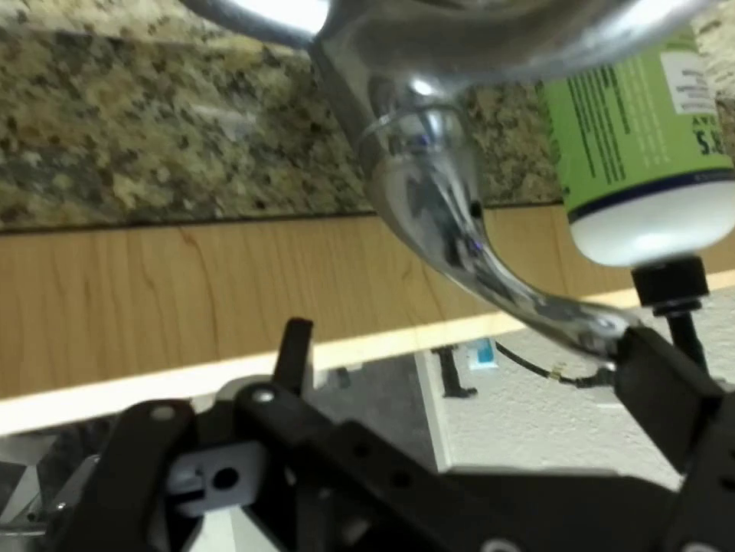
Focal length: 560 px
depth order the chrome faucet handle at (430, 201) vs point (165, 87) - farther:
point (165, 87)
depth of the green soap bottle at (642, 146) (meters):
0.223
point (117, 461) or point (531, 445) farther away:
point (531, 445)
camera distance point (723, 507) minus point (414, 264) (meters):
-0.188
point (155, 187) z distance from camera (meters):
0.215
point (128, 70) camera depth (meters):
0.221
